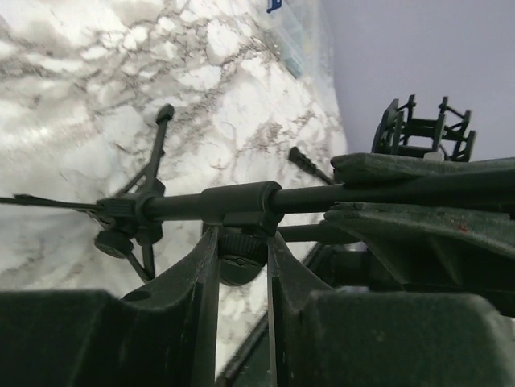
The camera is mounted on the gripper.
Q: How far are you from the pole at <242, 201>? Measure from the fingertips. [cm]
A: ~2.2 centimeters
